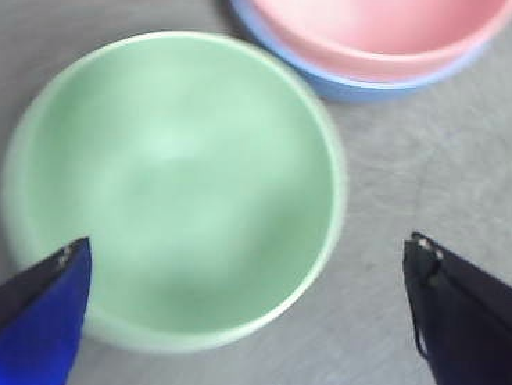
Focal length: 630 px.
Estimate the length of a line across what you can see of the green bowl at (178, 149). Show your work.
Physical size ≈ 15.3 cm
Edges: (61, 73), (290, 303)
Apparent size = √((290 - 61)² + (303 - 73)²) = 325 px
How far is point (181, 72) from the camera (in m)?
0.337
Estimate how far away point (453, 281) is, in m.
0.090
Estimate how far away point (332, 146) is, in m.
0.301
